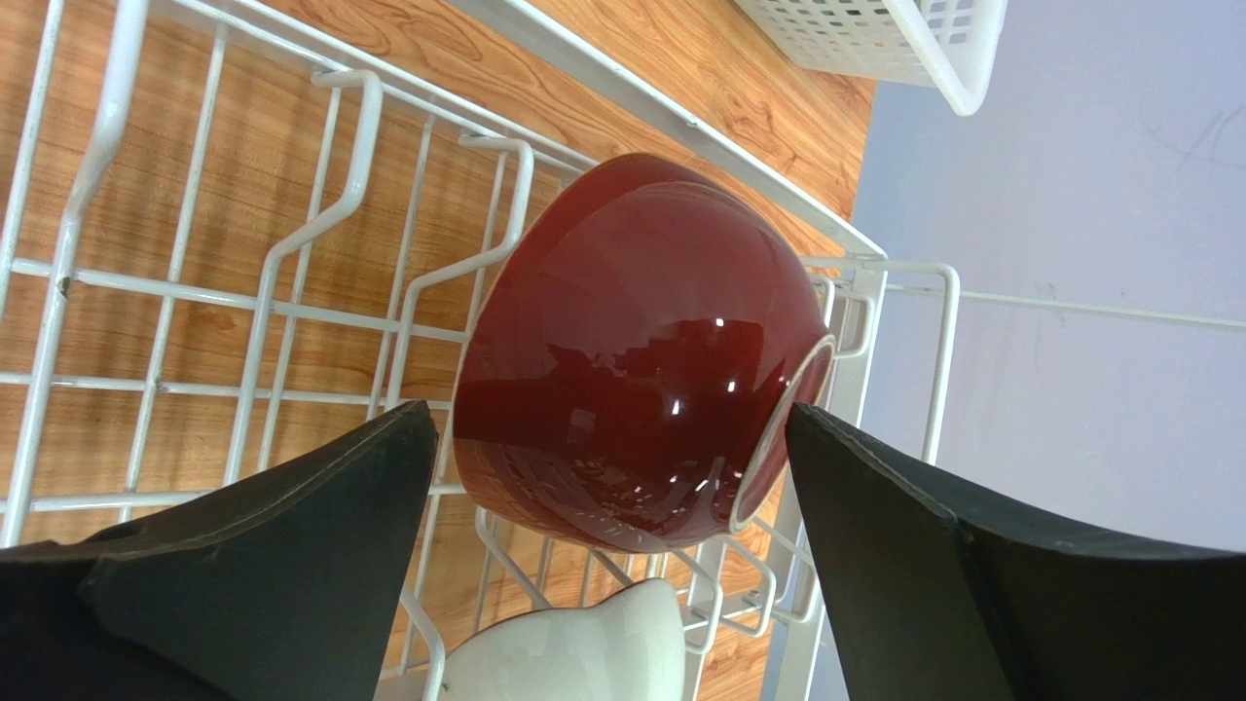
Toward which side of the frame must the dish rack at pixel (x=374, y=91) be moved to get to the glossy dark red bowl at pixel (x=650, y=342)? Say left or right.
Right.
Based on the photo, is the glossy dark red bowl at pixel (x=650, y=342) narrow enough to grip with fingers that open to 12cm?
Yes.
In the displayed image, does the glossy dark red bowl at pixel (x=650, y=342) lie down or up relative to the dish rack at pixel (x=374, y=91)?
Down.
